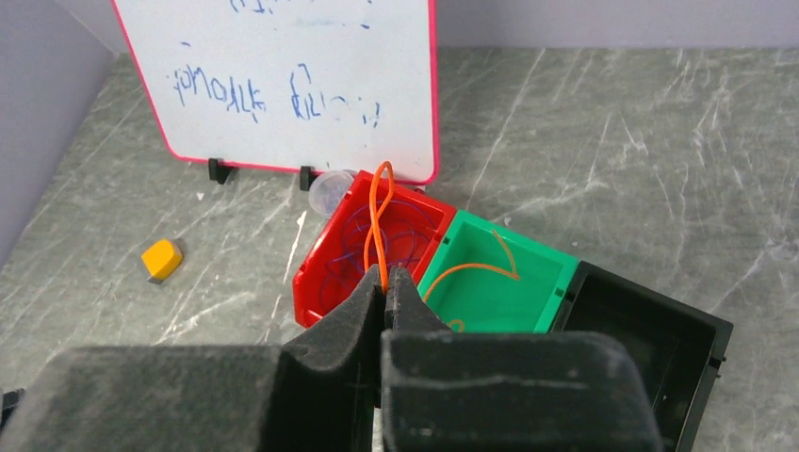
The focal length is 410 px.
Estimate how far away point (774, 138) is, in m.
0.43
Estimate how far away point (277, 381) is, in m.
0.03
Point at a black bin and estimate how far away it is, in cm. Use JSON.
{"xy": [673, 336], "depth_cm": 38.2}
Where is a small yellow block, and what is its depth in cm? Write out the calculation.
Pixel: (162, 258)
Edge pixels: (147, 272), (176, 246)
Size in the image = sqrt((176 - 147)**2 + (272 - 246)**2) = 39 px
Physical size ~ 5.1 cm
Distance = focal length * physical size / size in the image = 410 * 5.1 / 39 = 53.6 cm
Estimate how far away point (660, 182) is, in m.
0.45
